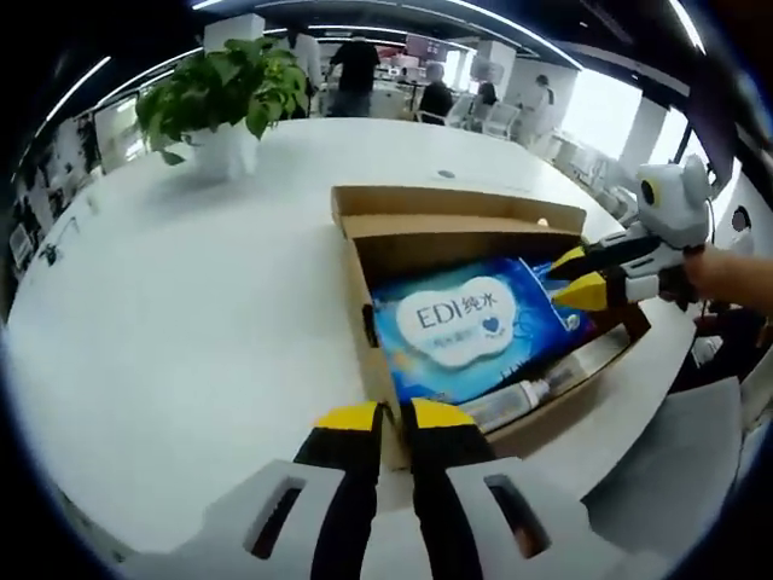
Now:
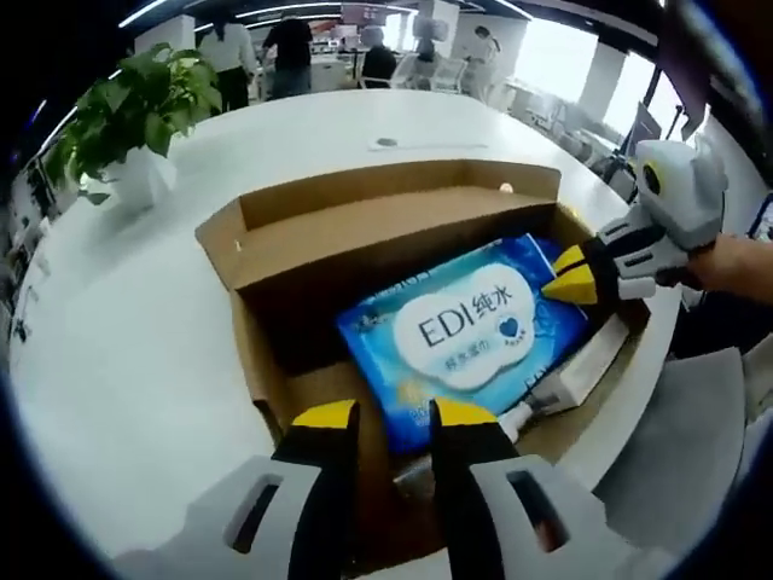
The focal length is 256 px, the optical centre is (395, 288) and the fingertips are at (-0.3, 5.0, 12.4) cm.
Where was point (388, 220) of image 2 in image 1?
[439, 224]
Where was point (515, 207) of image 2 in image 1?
[543, 231]
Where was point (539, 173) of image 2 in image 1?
[569, 211]
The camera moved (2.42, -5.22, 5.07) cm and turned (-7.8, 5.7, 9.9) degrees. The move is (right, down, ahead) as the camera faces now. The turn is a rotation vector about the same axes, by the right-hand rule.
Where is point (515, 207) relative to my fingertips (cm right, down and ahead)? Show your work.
In image 1: (543, 231)
Lens distortion: too large to triangulate
Depth by eye ~ 19.4 cm
Right of the camera ~ 10.2 cm
Down from the camera ~ -6.9 cm
Offset = (right, down, depth) - fingertips = (10.2, -6.9, 19.4) - (-0.3, 5.0, 12.4) = (10.5, -11.9, 7.0) cm
Between the fingers? no
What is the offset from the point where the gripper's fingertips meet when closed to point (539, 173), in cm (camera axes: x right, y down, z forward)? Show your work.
In image 1: (569, 211)
Lens distortion: too large to triangulate
Depth by eye ~ 23.4 cm
Right of the camera ~ 16.2 cm
Down from the camera ~ -12.9 cm
Offset = (right, down, depth) - fingertips = (16.2, -12.9, 23.4) - (-0.3, 5.0, 12.4) = (16.5, -17.9, 11.0) cm
Between the fingers? no
